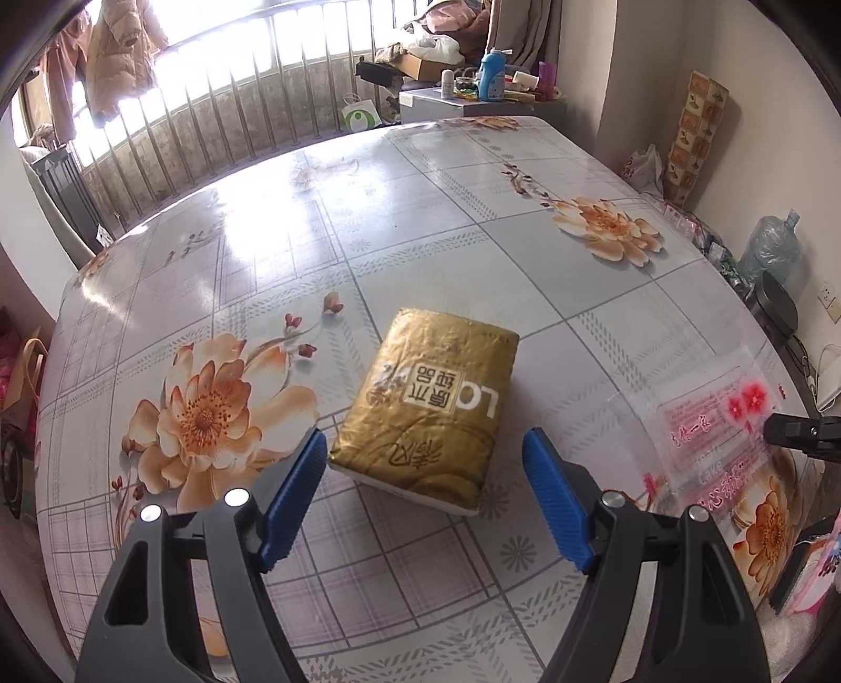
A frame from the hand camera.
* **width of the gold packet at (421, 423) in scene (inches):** 2.0
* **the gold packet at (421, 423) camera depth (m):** 0.109
